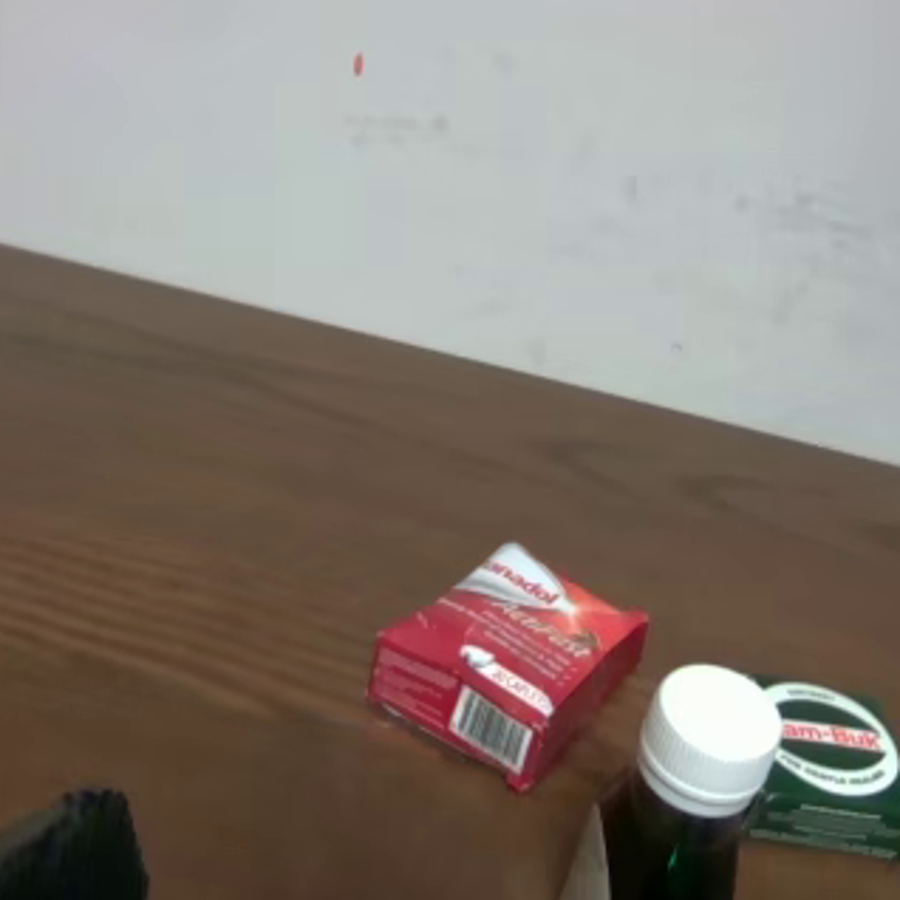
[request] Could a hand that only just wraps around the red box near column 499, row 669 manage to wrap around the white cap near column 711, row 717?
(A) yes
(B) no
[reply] A
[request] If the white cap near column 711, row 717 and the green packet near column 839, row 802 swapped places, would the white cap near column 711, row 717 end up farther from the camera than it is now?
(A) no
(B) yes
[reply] B
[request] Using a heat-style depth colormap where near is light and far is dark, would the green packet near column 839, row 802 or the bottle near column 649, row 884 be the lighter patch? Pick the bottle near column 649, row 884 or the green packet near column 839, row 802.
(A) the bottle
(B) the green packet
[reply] A
